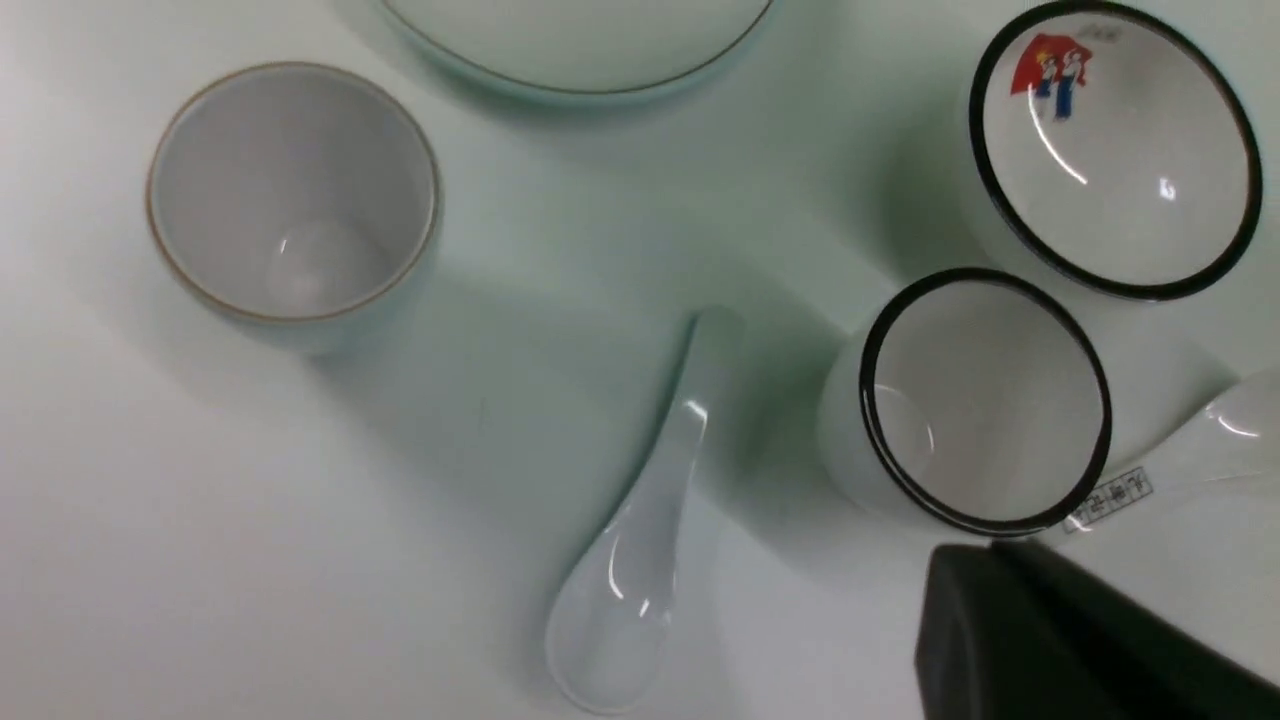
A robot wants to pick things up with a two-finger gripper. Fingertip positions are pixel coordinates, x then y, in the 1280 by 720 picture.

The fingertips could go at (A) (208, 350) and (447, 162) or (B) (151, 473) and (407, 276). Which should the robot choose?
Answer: A

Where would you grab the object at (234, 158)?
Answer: [[153, 287], [464, 186]]

